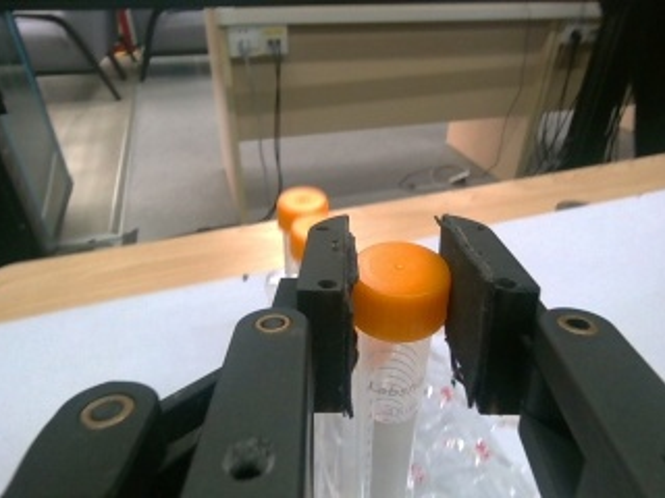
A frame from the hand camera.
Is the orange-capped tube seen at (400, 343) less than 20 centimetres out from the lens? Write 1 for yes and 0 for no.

1

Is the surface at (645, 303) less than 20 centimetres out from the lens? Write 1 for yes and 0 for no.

0

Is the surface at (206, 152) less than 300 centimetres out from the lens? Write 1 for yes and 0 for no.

1

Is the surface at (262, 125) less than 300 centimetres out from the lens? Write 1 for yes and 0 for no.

1

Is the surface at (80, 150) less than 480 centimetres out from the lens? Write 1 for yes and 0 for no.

1

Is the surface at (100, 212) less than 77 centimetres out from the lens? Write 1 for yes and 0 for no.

0

